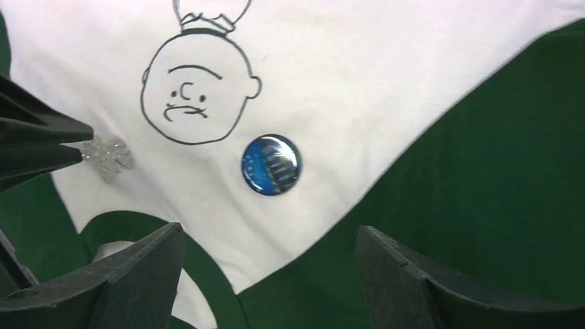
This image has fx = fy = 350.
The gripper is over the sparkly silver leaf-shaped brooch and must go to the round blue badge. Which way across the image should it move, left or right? right
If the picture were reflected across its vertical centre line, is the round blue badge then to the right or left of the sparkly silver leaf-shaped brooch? left
